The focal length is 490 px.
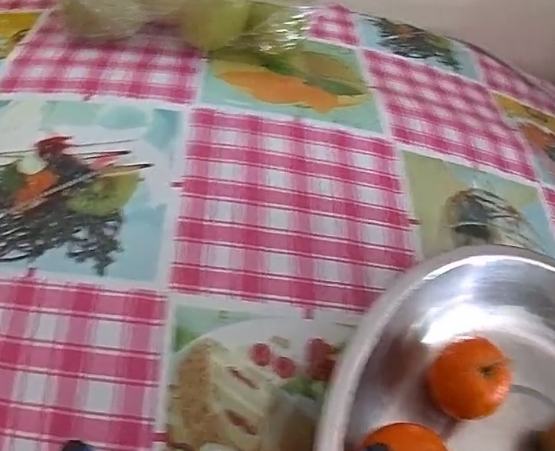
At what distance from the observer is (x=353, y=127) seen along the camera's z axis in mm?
303

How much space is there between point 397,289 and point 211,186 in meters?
0.108

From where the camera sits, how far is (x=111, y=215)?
0.223 metres

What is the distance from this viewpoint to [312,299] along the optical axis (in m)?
0.220

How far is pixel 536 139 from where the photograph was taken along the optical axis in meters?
0.373

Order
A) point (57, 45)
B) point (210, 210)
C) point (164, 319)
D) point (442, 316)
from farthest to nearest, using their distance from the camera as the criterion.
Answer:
point (57, 45) → point (210, 210) → point (442, 316) → point (164, 319)

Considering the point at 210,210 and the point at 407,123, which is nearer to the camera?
the point at 210,210

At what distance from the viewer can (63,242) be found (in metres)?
0.208

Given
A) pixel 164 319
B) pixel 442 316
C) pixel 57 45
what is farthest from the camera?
pixel 57 45

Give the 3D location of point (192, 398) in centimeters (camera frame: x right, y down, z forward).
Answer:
(-3.2, 6.7, 17.8)

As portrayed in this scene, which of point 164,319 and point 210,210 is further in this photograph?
point 210,210

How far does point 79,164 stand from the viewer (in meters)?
0.239

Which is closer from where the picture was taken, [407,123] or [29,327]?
[29,327]

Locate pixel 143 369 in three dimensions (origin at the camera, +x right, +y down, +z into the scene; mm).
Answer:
(-52, 56, 180)

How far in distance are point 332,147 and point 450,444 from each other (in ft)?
0.576

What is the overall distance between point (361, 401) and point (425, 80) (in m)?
0.292

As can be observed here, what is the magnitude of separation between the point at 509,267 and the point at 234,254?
0.136 m

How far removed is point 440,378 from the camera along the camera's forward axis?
0.630ft

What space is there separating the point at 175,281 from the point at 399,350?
101 mm

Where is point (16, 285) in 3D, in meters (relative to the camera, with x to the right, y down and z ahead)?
(-0.112, 0.023, 0.189)

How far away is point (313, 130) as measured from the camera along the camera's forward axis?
0.292 metres

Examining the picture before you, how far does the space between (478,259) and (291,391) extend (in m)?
0.107

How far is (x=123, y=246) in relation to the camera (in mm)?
214
